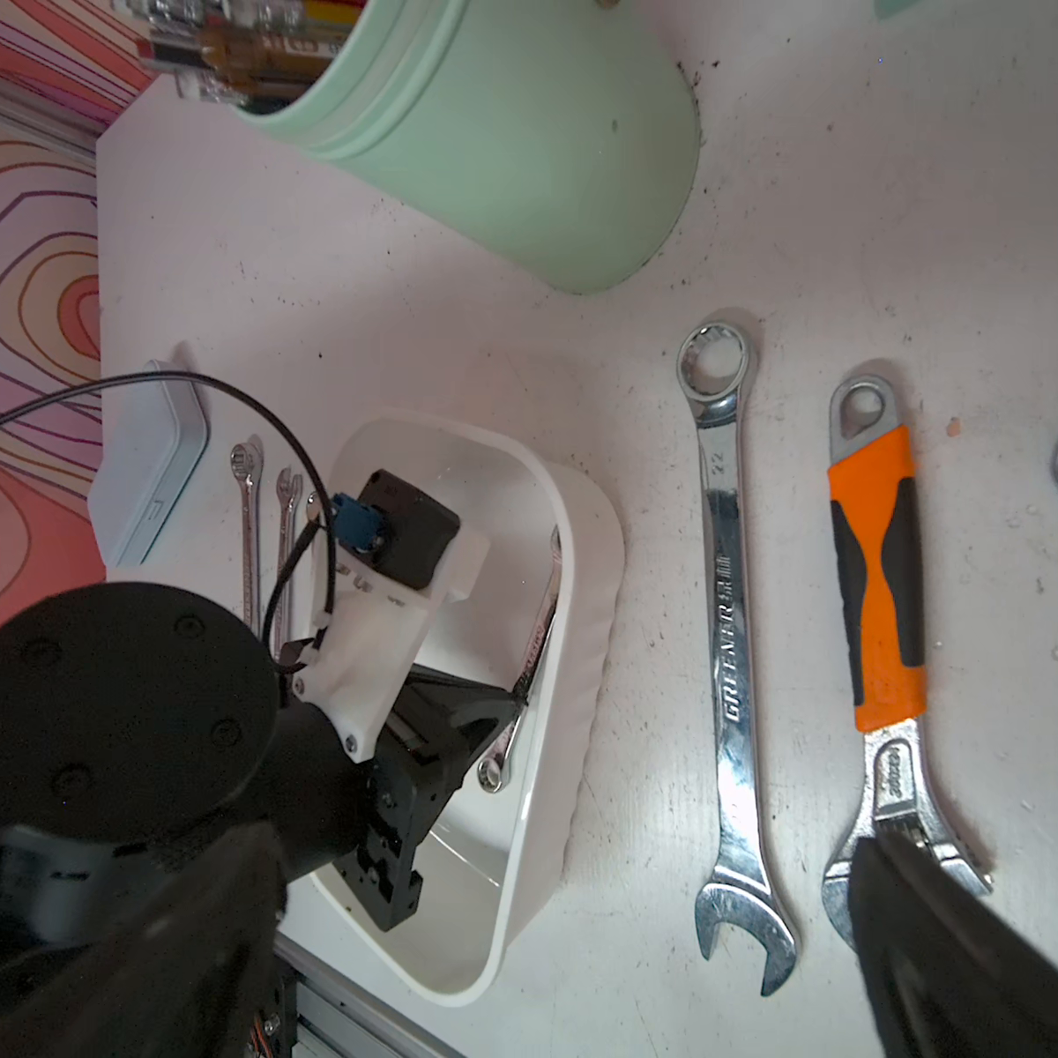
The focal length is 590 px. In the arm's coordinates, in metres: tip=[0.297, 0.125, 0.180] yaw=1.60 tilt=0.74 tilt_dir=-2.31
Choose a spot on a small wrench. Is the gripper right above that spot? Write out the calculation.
Small wrench: at (873, 472)
Where the gripper would land: (821, 675)
Offset right in the picture ~ 0.021 m
Offset up in the picture ~ 0.074 m
Picture right, in the arm's axes = (cos(yaw), sin(yaw)) = (cos(1.60), sin(1.60)) = (-0.029, 1.000)
Picture up, in the arm's axes = (-sin(yaw), cos(yaw)) = (-1.000, -0.029)
Move = offset right * picture right + offset up * picture up = 0.021 * (-0.029, 1.000) + 0.074 * (-1.000, -0.029) = (-0.075, 0.019) m
Goal = tip + move = (0.297, 0.125) + (-0.075, 0.019) = (0.222, 0.144) m
Distance to move = sqrt((-0.075)**2 + 0.019**2) = 0.077 m
Lined up (within 0.02 m)? 0.077 >= 0.02, so no
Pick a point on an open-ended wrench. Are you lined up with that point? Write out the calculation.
Open-ended wrench: at (738, 897)
Where the gripper would land: (821, 675)
Offset right in the picture ~ -0.034 m
Offset up in the picture ~ -0.092 m
Picture right, in the arm's axes = (cos(yaw), sin(yaw)) = (cos(1.60), sin(1.60)) = (-0.029, 1.000)
Picture up, in the arm's axes = (-sin(yaw), cos(yaw)) = (-1.000, -0.029)
Move = offset right * picture right + offset up * picture up = -0.034 * (-0.029, 1.000) + (-0.092) * (-1.000, -0.029) = (0.093, -0.031) m
Goal = tip + move = (0.297, 0.125) + (0.093, -0.031) = (0.390, 0.094) m
Distance to move = sqrt(0.093**2 + (-0.031)**2) = 0.098 m
Lined up (within 0.02 m)? 0.098 >= 0.02, so no
